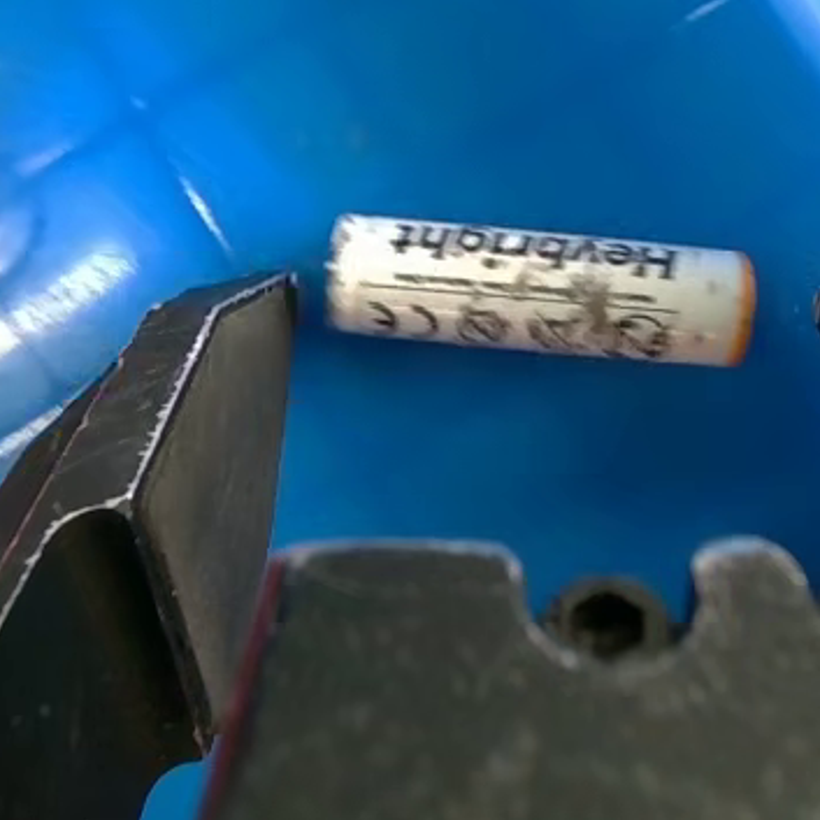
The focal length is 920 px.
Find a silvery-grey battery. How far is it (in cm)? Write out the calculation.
Position in the image: (440, 282)
Edges: (328, 272), (754, 310)
Size in the image = √((754 − 328)² + (310 − 272)²) = 428 px
Real size ≈ 4.7 cm
Distance = focal length × real size ÷ size in the image = 920 × 4.7 ÷ 428 = 10.1 cm
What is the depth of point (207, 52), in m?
0.111
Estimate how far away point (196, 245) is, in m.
0.108
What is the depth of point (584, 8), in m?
0.111
